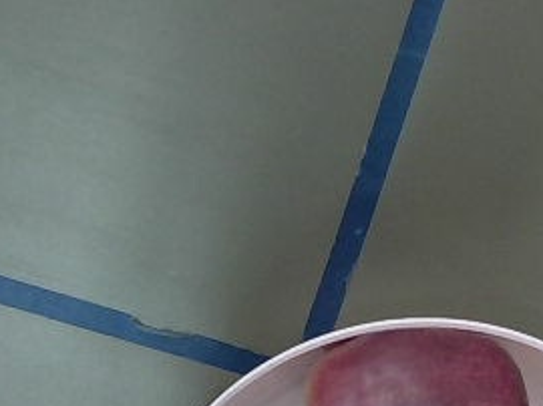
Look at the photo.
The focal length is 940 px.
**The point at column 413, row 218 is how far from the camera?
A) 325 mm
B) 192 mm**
A)

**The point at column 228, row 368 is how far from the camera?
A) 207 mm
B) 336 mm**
B)

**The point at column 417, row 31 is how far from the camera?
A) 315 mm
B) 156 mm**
A)

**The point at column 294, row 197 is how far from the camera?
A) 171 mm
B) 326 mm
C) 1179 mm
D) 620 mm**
B)

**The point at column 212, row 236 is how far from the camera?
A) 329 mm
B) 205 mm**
A)

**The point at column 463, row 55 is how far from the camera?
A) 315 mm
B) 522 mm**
A)

